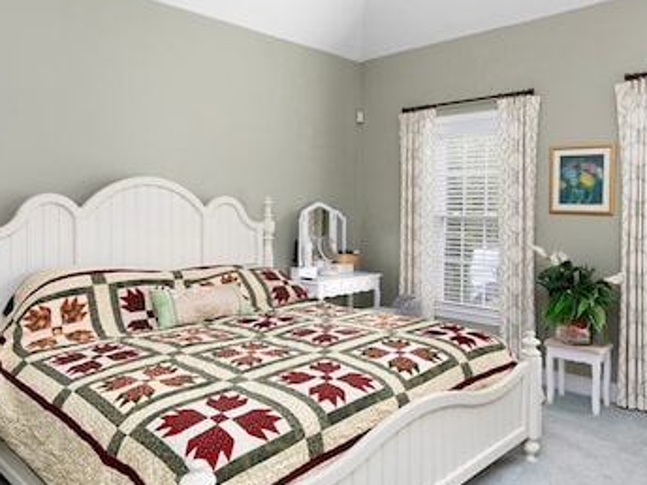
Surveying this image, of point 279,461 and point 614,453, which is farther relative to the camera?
point 614,453

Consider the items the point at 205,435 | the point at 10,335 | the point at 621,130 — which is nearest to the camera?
the point at 205,435

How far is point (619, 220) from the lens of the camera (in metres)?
3.92

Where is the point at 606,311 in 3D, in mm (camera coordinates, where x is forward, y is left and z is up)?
(4035, -2061, -489)

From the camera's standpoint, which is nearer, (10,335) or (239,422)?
(239,422)

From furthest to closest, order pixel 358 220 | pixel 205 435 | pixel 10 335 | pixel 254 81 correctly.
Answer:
pixel 358 220
pixel 254 81
pixel 10 335
pixel 205 435

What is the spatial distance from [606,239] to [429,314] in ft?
5.51

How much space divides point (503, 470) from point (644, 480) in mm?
703

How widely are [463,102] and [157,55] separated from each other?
99.4 inches

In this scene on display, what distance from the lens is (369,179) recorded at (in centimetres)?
553

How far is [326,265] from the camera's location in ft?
16.5

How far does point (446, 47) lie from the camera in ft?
15.8

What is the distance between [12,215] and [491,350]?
291 centimetres

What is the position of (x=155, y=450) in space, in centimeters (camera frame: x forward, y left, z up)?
(181, 52, -65)

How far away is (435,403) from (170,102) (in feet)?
9.49

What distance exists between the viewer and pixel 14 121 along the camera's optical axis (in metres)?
3.39

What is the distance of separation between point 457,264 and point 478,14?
2.14 metres

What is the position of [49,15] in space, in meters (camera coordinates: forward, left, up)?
(3.47, 1.72, 1.43)

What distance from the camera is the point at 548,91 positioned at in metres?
4.22

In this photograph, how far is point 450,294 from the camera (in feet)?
16.5

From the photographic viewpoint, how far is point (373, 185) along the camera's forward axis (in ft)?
18.0

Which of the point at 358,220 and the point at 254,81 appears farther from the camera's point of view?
the point at 358,220

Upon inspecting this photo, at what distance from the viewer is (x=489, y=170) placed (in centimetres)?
467
